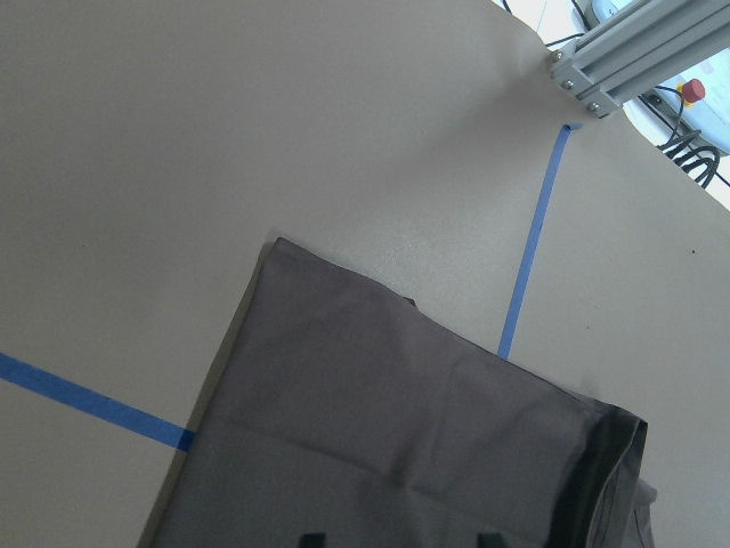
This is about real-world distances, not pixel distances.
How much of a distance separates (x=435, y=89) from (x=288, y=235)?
0.171m

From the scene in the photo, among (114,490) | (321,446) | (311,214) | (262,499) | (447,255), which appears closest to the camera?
(114,490)

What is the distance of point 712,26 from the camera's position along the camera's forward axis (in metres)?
0.364

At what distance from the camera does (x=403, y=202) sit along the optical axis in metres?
0.364

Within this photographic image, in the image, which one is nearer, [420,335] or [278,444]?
[278,444]

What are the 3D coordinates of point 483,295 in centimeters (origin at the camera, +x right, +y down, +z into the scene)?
(8.4, 1.3, 38.1)

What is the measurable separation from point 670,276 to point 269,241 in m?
0.381

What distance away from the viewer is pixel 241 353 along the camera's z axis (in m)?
0.291

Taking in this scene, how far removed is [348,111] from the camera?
357 mm

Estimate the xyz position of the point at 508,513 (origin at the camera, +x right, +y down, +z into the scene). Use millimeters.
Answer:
(95, 158, 354)

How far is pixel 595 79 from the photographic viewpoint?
44.0 centimetres

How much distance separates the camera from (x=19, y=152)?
0.261m

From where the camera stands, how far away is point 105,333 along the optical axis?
26.3 cm

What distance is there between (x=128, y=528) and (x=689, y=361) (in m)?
0.466

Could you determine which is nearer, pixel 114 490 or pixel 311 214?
pixel 114 490

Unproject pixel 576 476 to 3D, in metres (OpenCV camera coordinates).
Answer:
(0.154, 0.145, 0.386)

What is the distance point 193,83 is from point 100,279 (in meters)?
0.126

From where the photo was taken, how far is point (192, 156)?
0.301 meters

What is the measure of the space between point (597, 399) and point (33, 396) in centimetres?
37.7

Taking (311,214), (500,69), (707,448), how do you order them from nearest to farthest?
(311,214)
(500,69)
(707,448)

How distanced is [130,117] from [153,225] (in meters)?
0.062

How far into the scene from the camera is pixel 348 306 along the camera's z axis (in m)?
0.328
